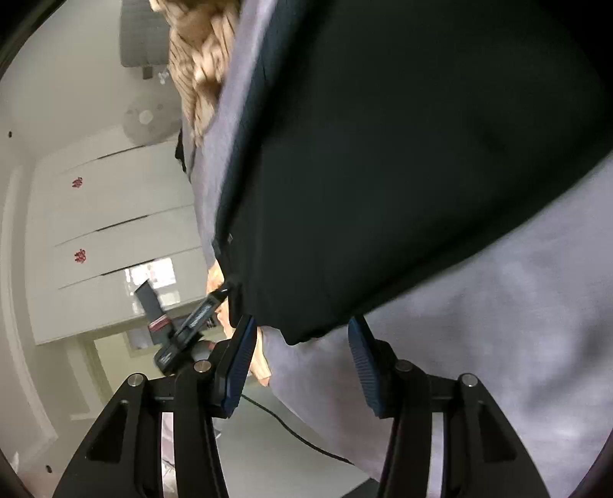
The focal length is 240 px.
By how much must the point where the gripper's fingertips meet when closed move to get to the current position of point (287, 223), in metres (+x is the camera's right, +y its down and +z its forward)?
(-0.013, -0.065, 0.049)

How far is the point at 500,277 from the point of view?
6.2 cm

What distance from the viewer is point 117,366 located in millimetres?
2043

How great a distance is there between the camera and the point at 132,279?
4.635ft

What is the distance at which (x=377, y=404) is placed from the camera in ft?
0.21

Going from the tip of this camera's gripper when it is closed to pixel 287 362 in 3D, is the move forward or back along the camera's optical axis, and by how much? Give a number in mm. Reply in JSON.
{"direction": "forward", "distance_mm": 153}

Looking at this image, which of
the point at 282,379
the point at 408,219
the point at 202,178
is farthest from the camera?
the point at 202,178

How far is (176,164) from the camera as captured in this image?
1676 mm

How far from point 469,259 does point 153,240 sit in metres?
1.89

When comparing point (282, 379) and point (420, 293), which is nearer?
point (420, 293)

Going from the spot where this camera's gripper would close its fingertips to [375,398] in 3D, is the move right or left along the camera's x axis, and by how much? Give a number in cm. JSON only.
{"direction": "right", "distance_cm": 2.3}

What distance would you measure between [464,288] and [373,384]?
51 millimetres

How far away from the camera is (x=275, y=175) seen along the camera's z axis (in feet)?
0.58

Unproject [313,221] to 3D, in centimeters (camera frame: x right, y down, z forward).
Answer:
(0.7, -2.5, 14.9)

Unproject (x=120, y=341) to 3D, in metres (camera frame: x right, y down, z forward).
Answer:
(-2.225, 0.987, 2.136)

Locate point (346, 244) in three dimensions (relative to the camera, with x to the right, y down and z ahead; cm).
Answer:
(2.4, -0.9, 12.7)

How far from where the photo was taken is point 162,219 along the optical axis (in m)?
1.58

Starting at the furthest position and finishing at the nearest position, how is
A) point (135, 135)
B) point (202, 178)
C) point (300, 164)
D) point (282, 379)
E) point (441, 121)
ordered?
point (135, 135)
point (202, 178)
point (282, 379)
point (300, 164)
point (441, 121)

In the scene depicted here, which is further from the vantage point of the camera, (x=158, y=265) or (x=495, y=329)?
(x=158, y=265)

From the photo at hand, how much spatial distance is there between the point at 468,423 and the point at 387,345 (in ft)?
0.16

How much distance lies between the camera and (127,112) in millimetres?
1224

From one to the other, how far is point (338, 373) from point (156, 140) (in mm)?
2221

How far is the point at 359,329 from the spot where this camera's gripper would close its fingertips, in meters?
0.04

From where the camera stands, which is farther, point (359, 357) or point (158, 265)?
point (158, 265)

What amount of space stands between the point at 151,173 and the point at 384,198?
81.71 inches

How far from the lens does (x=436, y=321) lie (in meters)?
0.09

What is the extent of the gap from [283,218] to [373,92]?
118 mm
